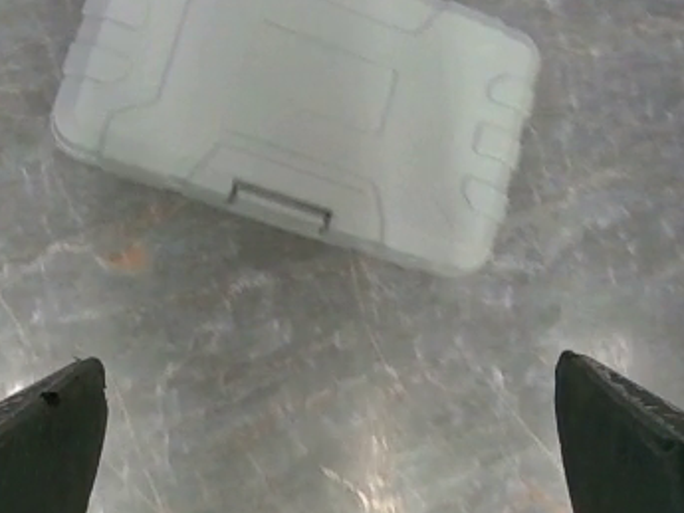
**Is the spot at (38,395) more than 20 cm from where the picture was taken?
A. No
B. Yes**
A

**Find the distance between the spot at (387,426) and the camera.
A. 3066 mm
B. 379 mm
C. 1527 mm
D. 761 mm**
B

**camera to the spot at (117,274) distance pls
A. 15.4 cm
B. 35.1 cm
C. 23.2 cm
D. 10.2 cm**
B

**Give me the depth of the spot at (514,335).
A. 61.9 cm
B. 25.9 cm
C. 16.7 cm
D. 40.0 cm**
D

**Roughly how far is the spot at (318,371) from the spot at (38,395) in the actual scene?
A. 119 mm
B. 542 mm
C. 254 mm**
C

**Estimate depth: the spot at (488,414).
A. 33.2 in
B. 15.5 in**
B

